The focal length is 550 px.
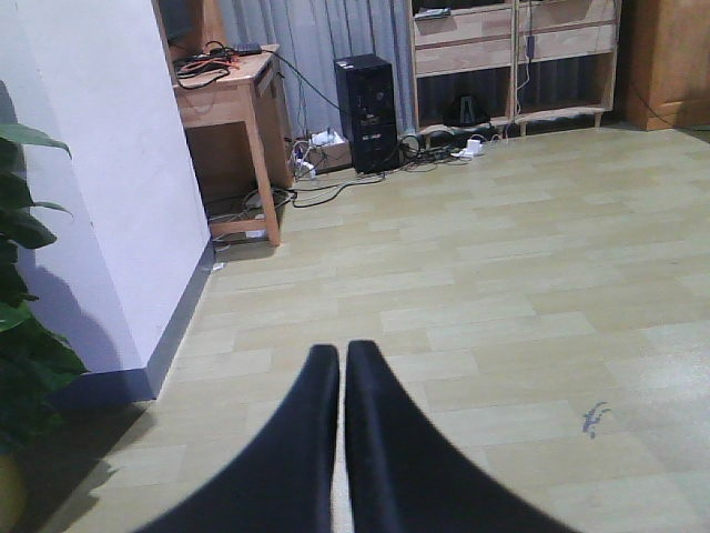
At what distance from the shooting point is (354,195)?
284.3 cm

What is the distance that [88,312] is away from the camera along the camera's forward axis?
1435 mm

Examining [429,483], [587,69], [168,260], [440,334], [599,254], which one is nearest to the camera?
[429,483]

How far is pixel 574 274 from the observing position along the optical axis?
74.45 inches

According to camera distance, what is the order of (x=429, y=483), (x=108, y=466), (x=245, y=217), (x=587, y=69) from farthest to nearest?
(x=587, y=69) → (x=245, y=217) → (x=108, y=466) → (x=429, y=483)

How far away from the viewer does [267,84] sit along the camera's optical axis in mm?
2584

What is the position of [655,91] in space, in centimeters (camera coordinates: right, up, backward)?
(176.5, 85.7, -311.0)

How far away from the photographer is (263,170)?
225.5cm

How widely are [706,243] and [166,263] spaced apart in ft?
6.157

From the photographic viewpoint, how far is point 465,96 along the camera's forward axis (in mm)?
3335

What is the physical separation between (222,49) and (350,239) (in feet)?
3.491

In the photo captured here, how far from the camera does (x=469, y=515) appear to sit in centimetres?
6.0

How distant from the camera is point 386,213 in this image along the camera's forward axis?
2.589 metres

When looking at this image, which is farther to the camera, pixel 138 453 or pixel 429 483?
pixel 138 453

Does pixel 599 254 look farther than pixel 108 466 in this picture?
Yes

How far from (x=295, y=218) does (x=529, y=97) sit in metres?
1.950

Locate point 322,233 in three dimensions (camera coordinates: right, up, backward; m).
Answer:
(-0.086, 0.045, -2.462)

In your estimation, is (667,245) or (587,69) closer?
(667,245)

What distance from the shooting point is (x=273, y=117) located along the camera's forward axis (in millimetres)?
2916

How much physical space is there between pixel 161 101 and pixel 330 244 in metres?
0.879

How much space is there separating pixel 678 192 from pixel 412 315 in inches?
57.31

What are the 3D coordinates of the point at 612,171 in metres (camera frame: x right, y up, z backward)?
(1.336, 0.356, -2.719)

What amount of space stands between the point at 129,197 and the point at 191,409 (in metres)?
0.616
